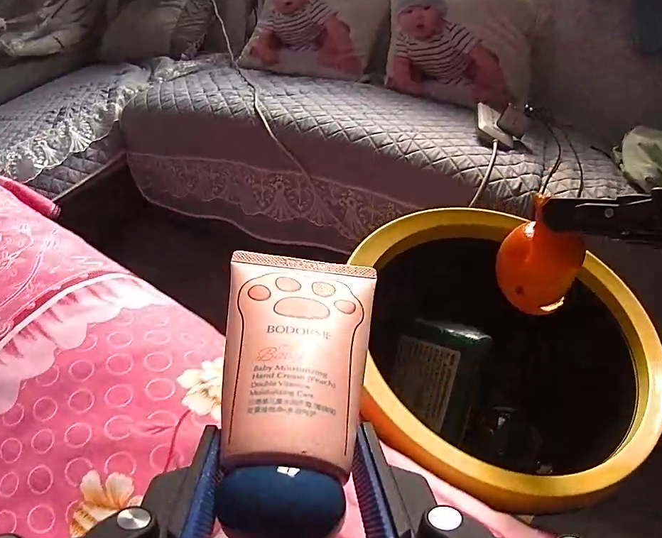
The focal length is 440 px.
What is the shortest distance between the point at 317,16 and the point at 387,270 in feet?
3.29

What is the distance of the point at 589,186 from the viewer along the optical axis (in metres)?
0.70

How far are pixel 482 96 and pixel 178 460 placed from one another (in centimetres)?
104.9

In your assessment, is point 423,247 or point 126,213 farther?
point 126,213

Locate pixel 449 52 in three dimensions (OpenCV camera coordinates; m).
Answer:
(0.303, -0.546, 0.970)

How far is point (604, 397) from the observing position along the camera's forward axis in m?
0.31

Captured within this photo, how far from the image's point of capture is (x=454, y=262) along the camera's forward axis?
0.40 m

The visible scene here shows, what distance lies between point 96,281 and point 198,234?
3.219ft

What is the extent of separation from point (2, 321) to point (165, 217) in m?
1.10

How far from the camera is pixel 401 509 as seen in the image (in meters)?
0.08

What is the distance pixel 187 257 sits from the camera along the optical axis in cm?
114.6

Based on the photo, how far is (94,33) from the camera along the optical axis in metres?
1.47

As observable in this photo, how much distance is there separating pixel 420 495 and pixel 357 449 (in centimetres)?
2.6

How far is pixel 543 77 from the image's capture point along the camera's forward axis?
102.9 cm

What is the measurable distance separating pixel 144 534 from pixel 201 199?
1.01m

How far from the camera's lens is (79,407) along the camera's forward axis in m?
0.18

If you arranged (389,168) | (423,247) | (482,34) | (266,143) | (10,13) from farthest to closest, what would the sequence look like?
(10,13)
(482,34)
(266,143)
(389,168)
(423,247)

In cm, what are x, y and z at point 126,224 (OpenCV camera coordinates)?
(-59.5, -14.3, 118.1)

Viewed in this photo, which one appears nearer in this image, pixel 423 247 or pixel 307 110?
pixel 423 247

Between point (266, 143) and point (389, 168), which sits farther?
point (266, 143)

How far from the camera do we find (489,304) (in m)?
0.41

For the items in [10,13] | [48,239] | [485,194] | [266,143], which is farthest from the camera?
[10,13]

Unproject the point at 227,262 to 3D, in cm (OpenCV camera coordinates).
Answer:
(-27.0, -2.0, 112.8)
